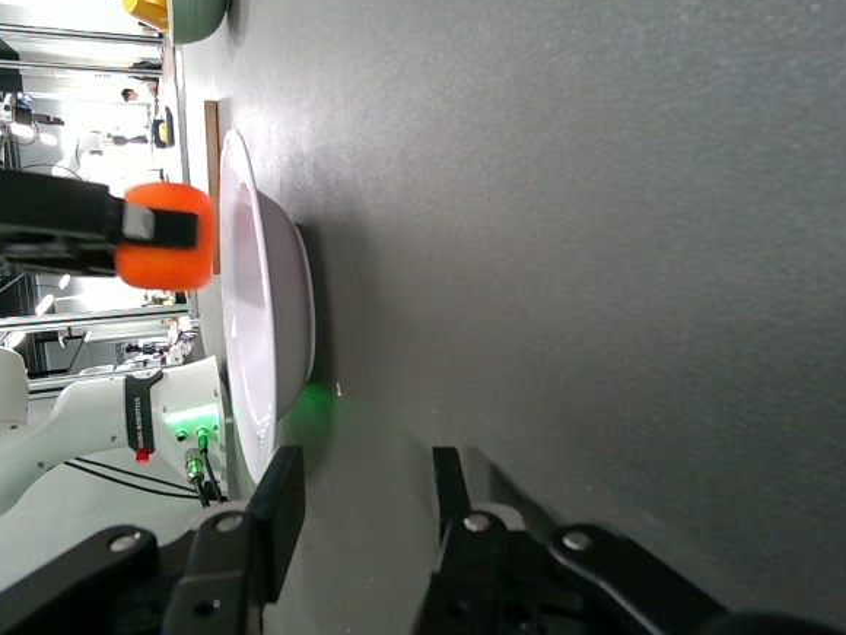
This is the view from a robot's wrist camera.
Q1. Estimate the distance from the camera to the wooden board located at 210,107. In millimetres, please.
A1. The depth is 736 mm.

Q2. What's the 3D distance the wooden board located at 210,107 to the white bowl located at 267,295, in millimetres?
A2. Around 565 mm, point to point.

